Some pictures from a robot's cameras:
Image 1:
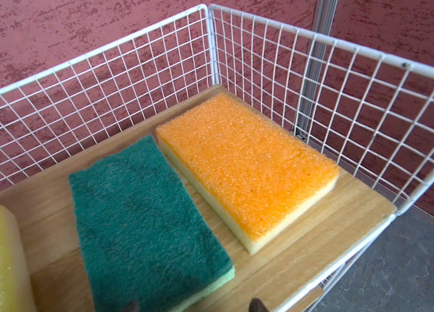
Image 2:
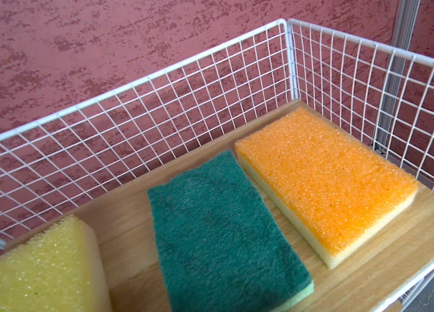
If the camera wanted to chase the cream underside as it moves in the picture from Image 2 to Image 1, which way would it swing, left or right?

left

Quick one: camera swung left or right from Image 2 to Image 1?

right

